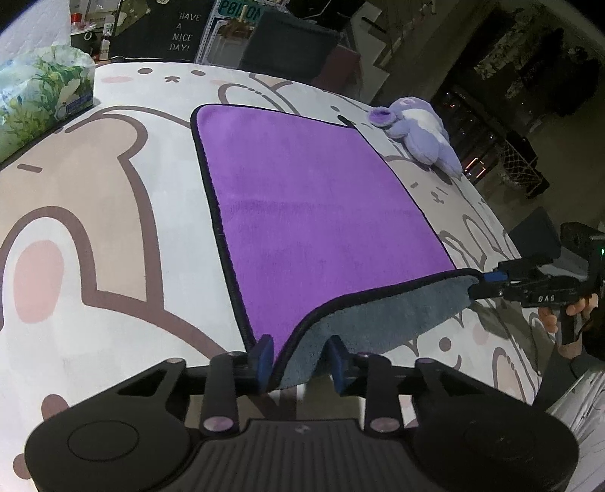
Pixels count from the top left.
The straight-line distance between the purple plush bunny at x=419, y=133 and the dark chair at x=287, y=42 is 80 centimeters.
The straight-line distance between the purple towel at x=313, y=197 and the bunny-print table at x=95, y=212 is 20 centimeters.
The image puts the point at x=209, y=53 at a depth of 139 centimeters.
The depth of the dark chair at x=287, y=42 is 84 centimeters.
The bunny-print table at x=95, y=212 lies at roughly 17 centimeters from the camera.
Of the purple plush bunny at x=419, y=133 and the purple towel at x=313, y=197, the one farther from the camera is the purple plush bunny.
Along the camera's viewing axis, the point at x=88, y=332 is 13 centimeters out.
